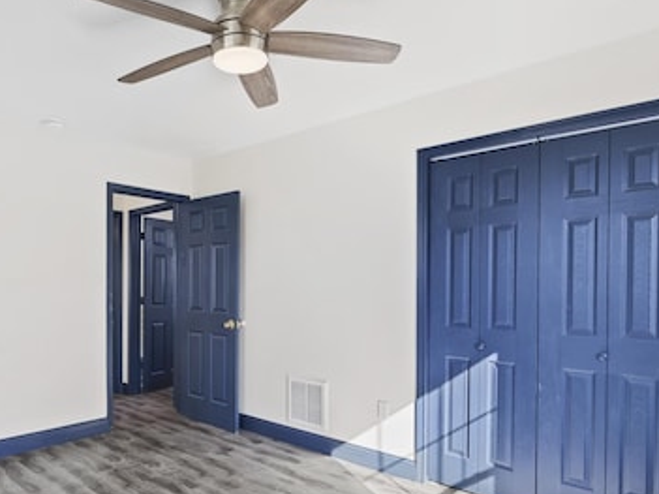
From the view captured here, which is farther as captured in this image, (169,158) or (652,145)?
(169,158)

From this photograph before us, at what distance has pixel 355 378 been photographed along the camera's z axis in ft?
12.0

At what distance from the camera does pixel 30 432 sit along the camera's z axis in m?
3.42

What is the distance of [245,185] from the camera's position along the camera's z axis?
4444 mm

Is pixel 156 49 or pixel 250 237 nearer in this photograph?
pixel 156 49

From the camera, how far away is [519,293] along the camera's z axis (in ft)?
10.3

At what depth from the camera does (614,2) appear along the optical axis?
2.57 m

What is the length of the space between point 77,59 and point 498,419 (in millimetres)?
3163

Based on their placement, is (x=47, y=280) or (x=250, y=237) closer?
(x=47, y=280)

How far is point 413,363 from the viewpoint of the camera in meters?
3.43

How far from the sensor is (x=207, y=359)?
445 centimetres

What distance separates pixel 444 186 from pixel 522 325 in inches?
38.1

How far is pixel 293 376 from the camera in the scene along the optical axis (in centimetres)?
398

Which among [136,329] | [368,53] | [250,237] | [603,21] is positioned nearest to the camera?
[368,53]

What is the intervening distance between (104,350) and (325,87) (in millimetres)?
2768

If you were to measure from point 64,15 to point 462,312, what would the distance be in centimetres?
273

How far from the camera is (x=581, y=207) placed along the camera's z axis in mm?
2988

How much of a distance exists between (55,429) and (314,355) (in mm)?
2168

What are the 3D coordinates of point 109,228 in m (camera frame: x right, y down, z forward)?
(-1.93, -0.17, 4.11)

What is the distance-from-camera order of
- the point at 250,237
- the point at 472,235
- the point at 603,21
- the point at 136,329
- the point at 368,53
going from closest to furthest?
the point at 368,53 < the point at 603,21 < the point at 472,235 < the point at 250,237 < the point at 136,329

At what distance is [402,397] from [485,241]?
114cm

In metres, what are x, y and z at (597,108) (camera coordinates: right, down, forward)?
(1.32, -0.69, 2.96)

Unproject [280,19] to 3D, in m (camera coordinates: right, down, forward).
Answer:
(-0.20, -0.84, 1.93)
